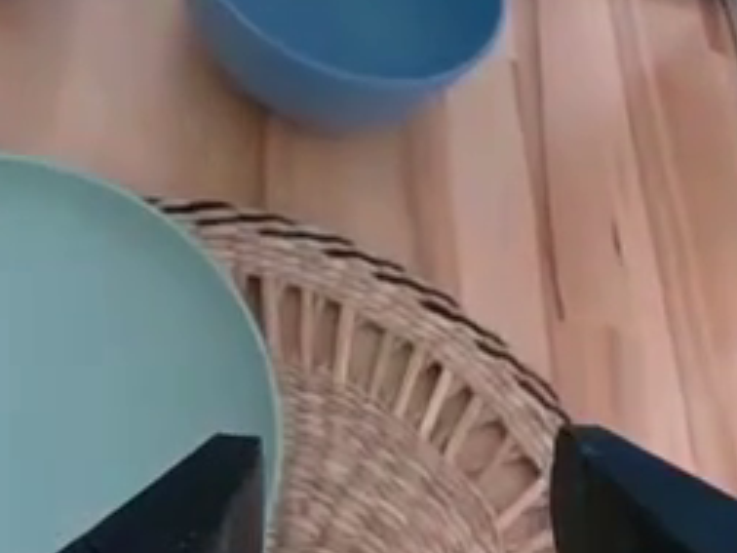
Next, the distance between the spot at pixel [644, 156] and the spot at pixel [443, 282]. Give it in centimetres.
Approx. 16.4 cm
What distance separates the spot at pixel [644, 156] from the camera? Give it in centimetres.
Approx. 52.6 cm
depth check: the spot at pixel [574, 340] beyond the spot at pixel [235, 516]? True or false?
True
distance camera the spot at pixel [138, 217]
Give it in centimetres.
Approx. 35.3 cm
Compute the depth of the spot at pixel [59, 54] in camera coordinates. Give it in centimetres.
Approx. 41.2 cm
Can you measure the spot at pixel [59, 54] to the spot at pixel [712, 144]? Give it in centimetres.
Approx. 36.3 cm
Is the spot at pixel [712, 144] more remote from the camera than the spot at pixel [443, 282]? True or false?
True
